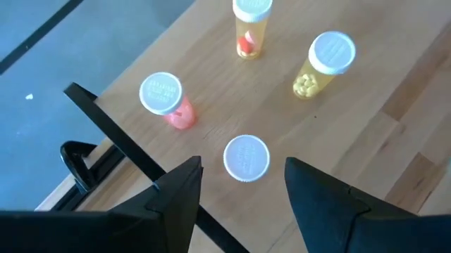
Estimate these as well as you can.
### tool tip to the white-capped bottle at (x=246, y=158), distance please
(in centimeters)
approximately 1.9 centimeters

